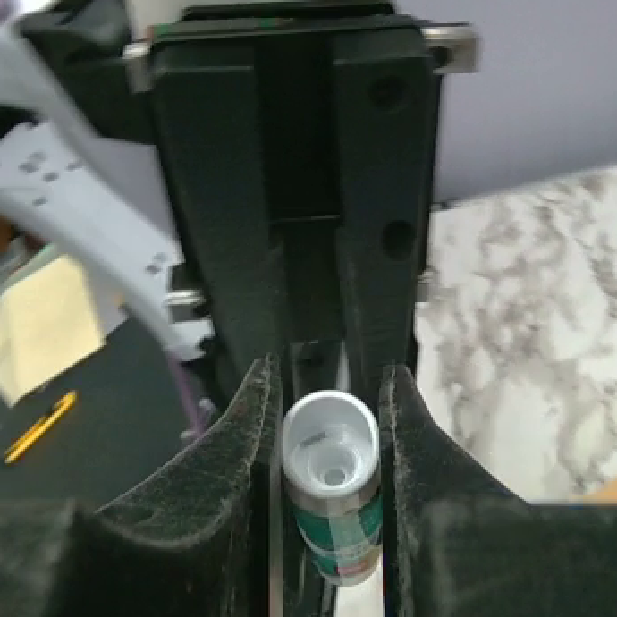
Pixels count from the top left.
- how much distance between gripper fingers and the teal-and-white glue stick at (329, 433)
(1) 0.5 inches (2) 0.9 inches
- 2
